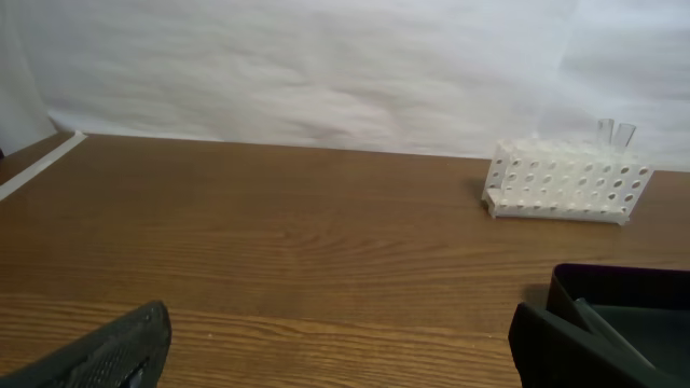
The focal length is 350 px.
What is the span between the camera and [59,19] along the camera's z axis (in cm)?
56.7

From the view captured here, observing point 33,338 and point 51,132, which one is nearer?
point 33,338

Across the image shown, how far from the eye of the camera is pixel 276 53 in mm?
566

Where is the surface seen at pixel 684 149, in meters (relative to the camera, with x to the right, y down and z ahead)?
(0.587, -0.077, 0.587)

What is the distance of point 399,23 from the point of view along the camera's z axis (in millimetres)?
530

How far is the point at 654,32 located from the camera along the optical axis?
510 mm

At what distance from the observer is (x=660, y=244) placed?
42.3cm

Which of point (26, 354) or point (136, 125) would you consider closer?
point (26, 354)

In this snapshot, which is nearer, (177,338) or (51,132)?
(177,338)

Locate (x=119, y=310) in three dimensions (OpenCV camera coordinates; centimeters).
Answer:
(-19.5, 10.4, 30.9)

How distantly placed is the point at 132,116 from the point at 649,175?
80.2 cm

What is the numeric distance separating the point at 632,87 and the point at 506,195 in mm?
313

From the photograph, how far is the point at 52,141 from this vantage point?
62.5 centimetres

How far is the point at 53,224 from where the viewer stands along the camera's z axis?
16.32 inches

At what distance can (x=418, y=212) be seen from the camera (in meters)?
0.467

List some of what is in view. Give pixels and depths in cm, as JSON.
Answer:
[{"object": "tray", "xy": [624, 307], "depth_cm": 33.0}, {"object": "white backdrop", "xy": [322, 65], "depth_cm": 57.1}, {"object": "rack", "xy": [566, 180], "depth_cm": 43.6}]

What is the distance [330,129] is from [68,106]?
1.615 ft

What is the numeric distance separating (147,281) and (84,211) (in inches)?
7.02
